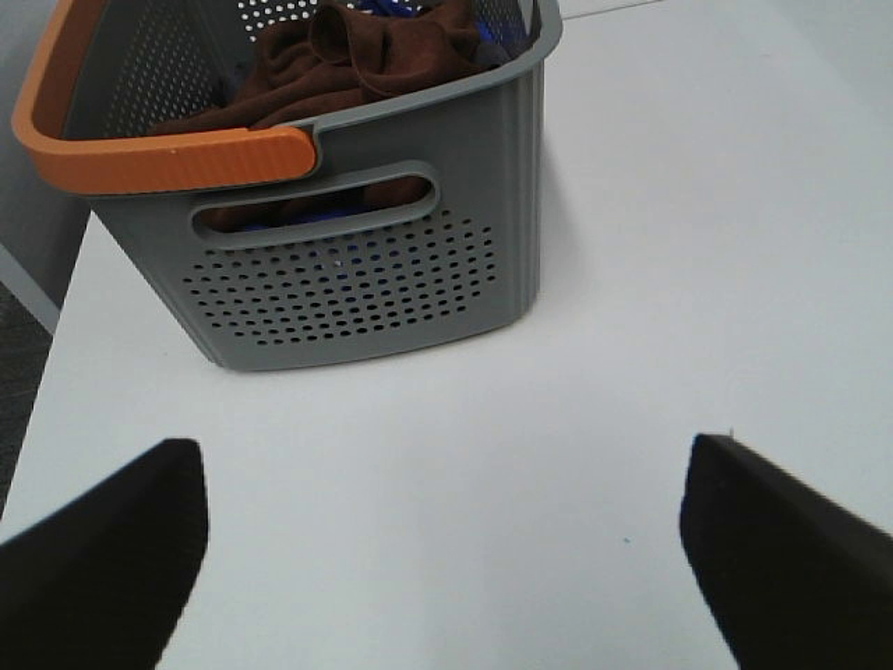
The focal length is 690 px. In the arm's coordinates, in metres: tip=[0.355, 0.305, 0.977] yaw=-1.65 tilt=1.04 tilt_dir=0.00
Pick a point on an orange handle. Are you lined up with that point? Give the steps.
Orange handle: at (155, 147)
Spot straight below the gripper: below the image
Offset right in the image ≈ -0.130 m
Offset up in the image ≈ 0.187 m
Image right, in the arm's axes = (cos(yaw), sin(yaw)) = (cos(-1.65), sin(-1.65)) = (-0.079, -0.997)
Image up, in the arm's axes = (-sin(yaw), cos(yaw)) = (0.997, -0.079)
Move = offset right × image right + offset up × image up = -0.130 × (-0.079, -0.997) + 0.187 × (0.997, -0.079) = (0.197, 0.115) m
New position = tip + move = (0.355, 0.305) + (0.197, 0.115) = (0.552, 0.420) m
Length of the move = √(0.197² + 0.115²) = 0.228 m
Lined up (within 0.02 m)? 0.228 ≥ 0.02, so no
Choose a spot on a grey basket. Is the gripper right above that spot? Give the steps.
Grey basket: at (363, 288)
Spot straight below the gripper: below the image
Offset right in the image ≈ -0.066 m
Offset up in the image ≈ 0.196 m
Image right, in the arm's axes = (cos(yaw), sin(yaw)) = (cos(-1.65), sin(-1.65)) = (-0.079, -0.997)
Image up, in the arm's axes = (-sin(yaw), cos(yaw)) = (0.997, -0.079)
Move = offset right × image right + offset up × image up = -0.066 × (-0.079, -0.997) + 0.196 × (0.997, -0.079) = (0.201, 0.050) m
New position = tip + move = (0.355, 0.305) + (0.201, 0.050) = (0.556, 0.355) m
Length of the move = √(0.201² + 0.050²) = 0.207 m
Lined up (within 0.02 m)? 0.207 ≥ 0.02, so no
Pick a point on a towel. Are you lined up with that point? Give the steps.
Towel: at (371, 63)
Spot straight below the gripper: below the image
Offset right in the image ≈ -0.059 m
Offset up in the image ≈ 0.342 m
Image right, in the arm's axes = (cos(yaw), sin(yaw)) = (cos(-1.65), sin(-1.65)) = (-0.079, -0.997)
Image up, in the arm's axes = (-sin(yaw), cos(yaw)) = (0.997, -0.079)
Move = offset right × image right + offset up × image up = -0.059 × (-0.079, -0.997) + 0.342 × (0.997, -0.079) = (0.346, 0.032) m
New position = tip + move = (0.355, 0.305) + (0.346, 0.032) = (0.701, 0.337) m
Length of the move = √(0.346² + 0.032²) = 0.347 m
Lined up (within 0.02 m)? 0.347 ≥ 0.02, so no
